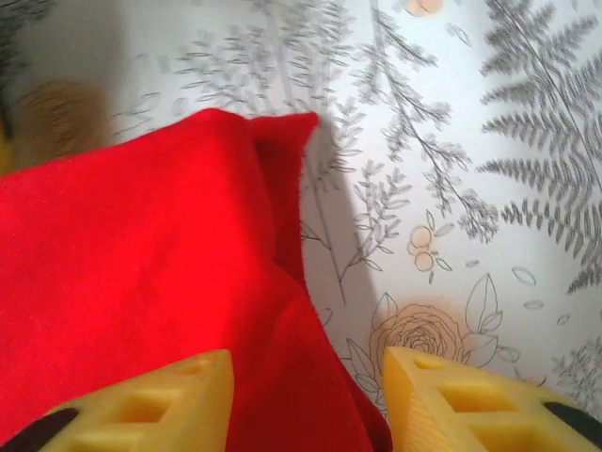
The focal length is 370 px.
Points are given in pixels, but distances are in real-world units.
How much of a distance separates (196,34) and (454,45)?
0.112 m

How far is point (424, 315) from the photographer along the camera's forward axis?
156mm

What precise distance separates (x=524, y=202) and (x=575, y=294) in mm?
47

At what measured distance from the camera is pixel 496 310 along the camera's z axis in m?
0.158

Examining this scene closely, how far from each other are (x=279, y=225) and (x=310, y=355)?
0.162ft

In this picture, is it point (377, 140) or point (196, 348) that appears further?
point (377, 140)

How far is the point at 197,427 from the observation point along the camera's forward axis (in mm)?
62

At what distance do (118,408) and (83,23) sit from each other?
6.07 inches

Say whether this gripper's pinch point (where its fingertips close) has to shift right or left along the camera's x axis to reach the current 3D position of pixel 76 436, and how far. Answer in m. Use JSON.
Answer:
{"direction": "left", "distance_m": 0.037}

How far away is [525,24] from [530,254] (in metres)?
0.104

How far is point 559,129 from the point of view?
0.164m

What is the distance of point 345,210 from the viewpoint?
155mm

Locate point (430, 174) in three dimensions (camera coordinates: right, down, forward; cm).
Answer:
(5.5, -2.2, 15.8)

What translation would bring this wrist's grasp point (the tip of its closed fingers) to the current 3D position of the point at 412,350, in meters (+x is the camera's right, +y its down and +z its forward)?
(0.025, -0.006, -0.007)

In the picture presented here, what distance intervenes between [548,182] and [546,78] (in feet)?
0.155

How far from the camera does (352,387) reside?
149mm

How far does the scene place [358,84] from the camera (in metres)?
0.157

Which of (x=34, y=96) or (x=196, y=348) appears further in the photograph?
(x=34, y=96)

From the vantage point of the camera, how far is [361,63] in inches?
6.21

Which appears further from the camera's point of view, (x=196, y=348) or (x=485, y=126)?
(x=485, y=126)

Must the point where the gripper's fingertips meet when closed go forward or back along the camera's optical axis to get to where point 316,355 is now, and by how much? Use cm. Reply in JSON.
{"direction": "forward", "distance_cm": 3.9}

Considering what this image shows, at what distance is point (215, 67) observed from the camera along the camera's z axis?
0.501 feet

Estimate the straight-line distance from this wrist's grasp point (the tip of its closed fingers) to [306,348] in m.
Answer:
0.038

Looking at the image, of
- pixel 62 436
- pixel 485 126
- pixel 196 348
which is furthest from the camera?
pixel 485 126

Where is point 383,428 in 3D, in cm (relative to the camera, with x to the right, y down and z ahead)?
(3.2, 8.2, 14.6)

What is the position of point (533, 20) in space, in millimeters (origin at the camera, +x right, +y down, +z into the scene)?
(105, -93, 165)

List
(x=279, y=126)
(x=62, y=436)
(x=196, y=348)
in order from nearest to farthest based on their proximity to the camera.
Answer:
(x=62, y=436), (x=196, y=348), (x=279, y=126)
